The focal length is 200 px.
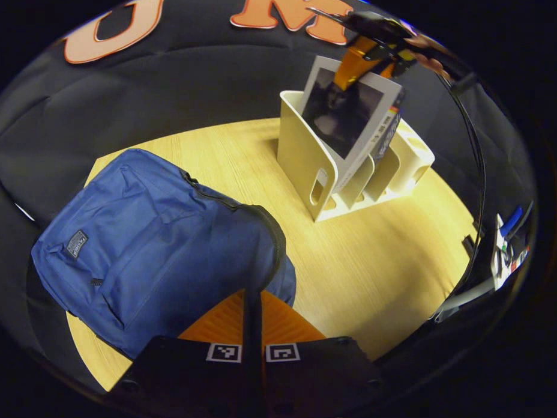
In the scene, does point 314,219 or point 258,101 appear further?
point 258,101

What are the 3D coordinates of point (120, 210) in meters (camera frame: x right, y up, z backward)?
(-0.256, -0.001, -0.236)

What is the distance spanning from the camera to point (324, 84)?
0.25 m

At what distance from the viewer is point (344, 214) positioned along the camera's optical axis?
0.38m

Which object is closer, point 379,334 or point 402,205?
point 379,334

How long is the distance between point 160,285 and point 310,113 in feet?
1.35

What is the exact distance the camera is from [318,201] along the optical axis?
33.1 centimetres

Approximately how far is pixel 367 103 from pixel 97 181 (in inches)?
18.35

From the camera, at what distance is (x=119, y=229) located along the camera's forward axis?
21.8cm

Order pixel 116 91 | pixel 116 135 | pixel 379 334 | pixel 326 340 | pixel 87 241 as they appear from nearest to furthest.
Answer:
pixel 326 340 < pixel 87 241 < pixel 379 334 < pixel 116 91 < pixel 116 135

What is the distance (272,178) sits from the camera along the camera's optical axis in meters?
0.43

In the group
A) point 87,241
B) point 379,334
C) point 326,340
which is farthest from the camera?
point 379,334

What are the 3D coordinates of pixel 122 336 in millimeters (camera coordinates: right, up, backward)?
(-189, -189, -128)

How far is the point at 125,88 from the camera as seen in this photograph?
0.949 ft

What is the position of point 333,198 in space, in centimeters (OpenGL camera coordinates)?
(11.7, 2.5, -39.5)

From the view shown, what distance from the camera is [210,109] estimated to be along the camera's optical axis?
19.86 inches

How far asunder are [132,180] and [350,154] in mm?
371

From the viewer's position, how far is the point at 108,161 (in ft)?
1.40

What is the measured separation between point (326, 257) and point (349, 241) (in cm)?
6.0

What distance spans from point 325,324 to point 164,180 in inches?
14.79

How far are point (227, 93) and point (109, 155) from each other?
46.5 centimetres

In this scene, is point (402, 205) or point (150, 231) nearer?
point (150, 231)

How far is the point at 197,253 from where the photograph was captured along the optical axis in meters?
0.23
